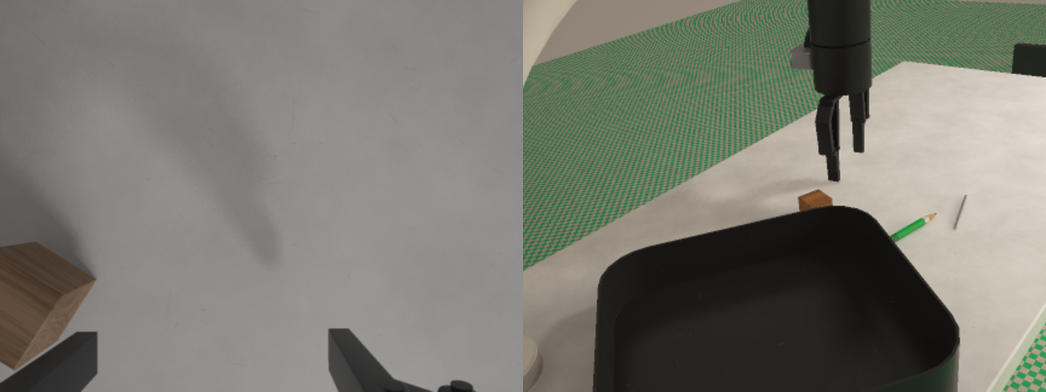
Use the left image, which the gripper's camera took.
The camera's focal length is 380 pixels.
**Question:** How far left or right of the fingertips is the cube in inches?
**Answer:** left 2.6 inches

**Question:** In the image seen by the wrist camera, must the arm shift upward or downward to aim at the cube?
**Answer:** up

**Question:** How far ahead of the fingertips is the cube, measured along the gripper's pointing direction in inches?
**Answer:** approx. 0.4 inches

